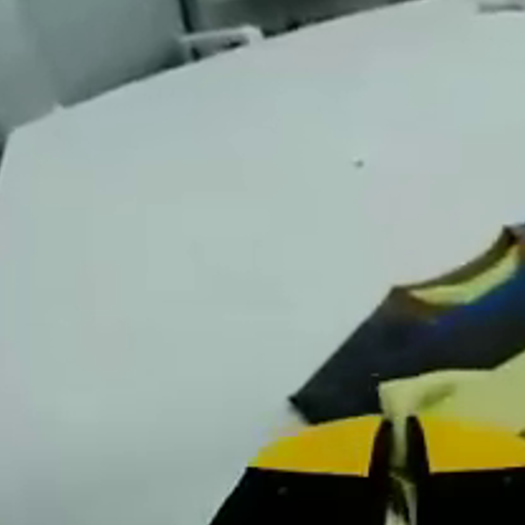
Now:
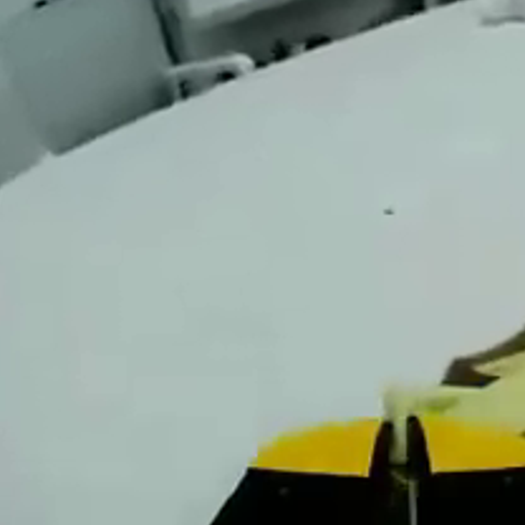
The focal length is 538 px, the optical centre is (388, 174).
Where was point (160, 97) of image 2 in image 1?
[171, 60]
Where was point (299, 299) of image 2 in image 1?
[273, 232]
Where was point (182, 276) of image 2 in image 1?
[174, 210]
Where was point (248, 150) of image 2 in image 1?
[246, 108]
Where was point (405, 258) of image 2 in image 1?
[371, 204]
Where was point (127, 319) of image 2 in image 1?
[121, 243]
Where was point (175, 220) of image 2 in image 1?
[173, 164]
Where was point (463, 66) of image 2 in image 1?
[454, 47]
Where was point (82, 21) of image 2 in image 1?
out of view
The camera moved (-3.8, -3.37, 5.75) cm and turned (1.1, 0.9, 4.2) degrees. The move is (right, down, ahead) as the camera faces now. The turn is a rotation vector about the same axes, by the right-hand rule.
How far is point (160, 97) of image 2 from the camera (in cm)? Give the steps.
In image 1: (171, 60)
Lens distortion: too large to triangulate
Estimated depth ≈ 145.8 cm
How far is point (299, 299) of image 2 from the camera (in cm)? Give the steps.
In image 1: (273, 232)
Lens distortion: small
Corrected for the turn = (273, 232) rotated by (-1.1, -0.9, -4.2) degrees = (269, 251)
Shift in y = 251 - 299 = -48 px
Pixels from centre = 251 - 174 = 77 px
Depth = (focal length × move down - pixels from centre × move ahead) / shift = (538 × (-3.37) - 77 × 5.75) / (-48) = (-1813.06 - 442.75) / (-48) = -2255.81 / (-48) = 47.0 cm
